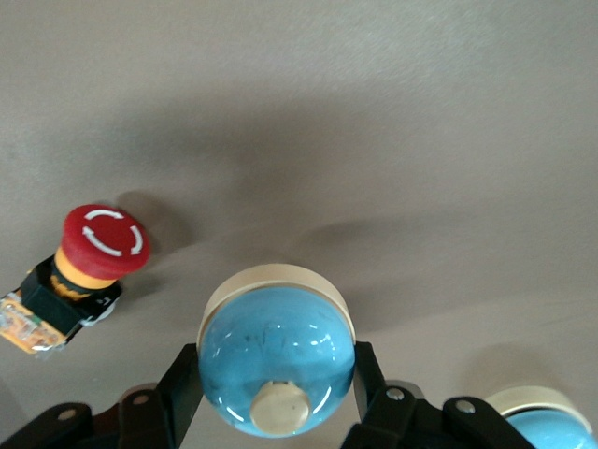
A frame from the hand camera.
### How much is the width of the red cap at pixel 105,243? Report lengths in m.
0.037m, roughly.

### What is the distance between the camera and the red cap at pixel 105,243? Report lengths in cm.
Roughly 15.8cm.

